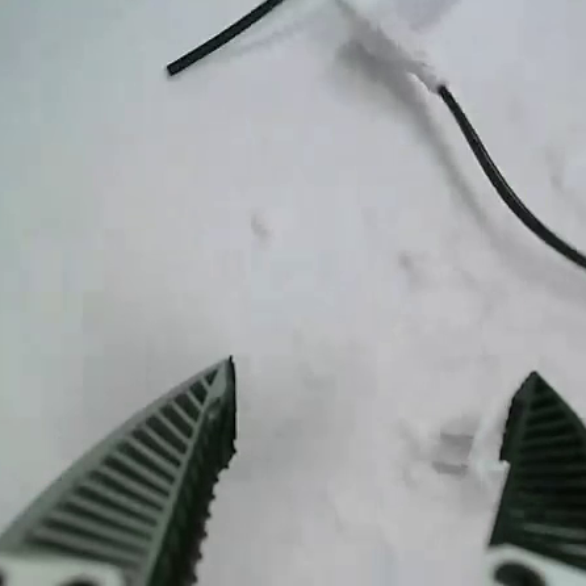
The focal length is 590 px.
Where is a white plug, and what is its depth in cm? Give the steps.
Location: (384, 40)
Opposite edges: (378, 57), (399, 24)
Size in the image = √((399 − 378)² + (57 − 24)²) = 39 px
Real size ≈ 1.4 cm
Distance from the camera = focal length × real size ÷ size in the image = 590 × 1.4 ÷ 39 = 21.2 cm
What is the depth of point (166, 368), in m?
0.267
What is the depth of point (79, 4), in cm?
34.3
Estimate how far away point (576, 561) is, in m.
0.079
